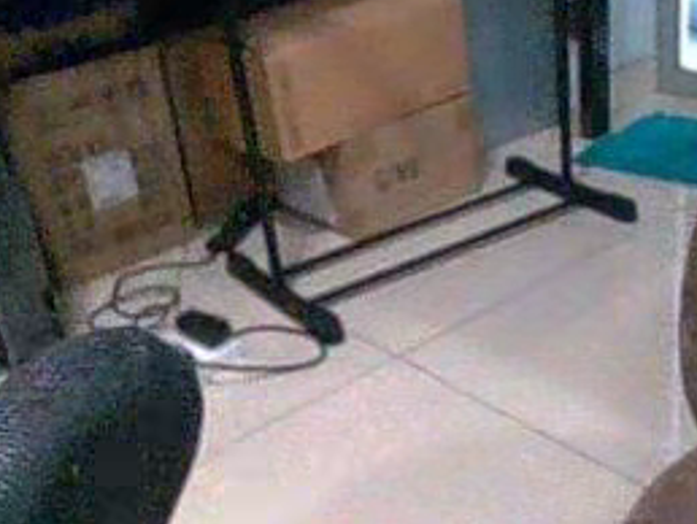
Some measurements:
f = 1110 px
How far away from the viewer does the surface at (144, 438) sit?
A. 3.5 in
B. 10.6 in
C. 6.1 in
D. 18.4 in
A.
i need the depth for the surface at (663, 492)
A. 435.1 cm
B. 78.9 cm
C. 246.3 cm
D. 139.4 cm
B.
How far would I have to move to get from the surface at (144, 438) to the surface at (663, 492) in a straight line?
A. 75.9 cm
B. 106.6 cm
A.
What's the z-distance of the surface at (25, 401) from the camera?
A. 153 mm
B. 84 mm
B.
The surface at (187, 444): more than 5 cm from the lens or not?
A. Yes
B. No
A.
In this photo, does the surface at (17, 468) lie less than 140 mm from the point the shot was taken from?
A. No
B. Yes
B.
